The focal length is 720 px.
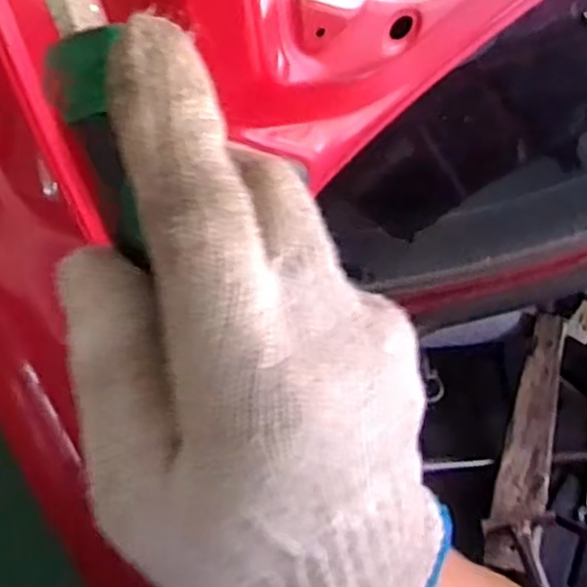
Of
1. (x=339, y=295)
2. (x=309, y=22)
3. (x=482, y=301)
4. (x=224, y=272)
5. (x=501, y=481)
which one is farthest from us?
(x=501, y=481)

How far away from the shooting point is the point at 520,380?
105.5 cm

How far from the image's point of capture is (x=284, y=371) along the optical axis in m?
0.155

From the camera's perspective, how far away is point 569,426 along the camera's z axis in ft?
3.544

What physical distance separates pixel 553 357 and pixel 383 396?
94.0cm

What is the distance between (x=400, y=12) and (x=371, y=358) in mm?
280

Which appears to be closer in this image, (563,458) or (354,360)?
(354,360)

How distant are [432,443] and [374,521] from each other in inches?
39.10

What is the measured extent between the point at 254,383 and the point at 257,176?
0.059 metres

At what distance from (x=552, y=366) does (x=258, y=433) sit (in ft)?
3.161

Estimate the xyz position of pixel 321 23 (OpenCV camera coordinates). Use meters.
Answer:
(0.014, -0.136, 0.356)

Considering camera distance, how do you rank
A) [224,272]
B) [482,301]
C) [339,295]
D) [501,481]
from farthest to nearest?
[501,481]
[482,301]
[339,295]
[224,272]

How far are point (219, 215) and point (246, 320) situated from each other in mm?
23

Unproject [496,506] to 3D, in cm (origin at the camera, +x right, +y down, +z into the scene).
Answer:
(28.0, 29.3, 99.1)

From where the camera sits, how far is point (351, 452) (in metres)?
0.171

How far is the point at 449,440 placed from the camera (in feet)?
3.729

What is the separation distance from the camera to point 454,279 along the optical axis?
603mm

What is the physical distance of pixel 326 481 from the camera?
16.7 centimetres

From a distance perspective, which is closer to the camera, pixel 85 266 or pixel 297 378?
pixel 297 378

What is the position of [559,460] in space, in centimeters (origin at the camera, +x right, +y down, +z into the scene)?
(39.9, 25.1, 107.5)

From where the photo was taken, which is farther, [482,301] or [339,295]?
[482,301]

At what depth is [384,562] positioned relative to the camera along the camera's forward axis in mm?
186

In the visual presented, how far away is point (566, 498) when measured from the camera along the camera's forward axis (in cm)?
104.9
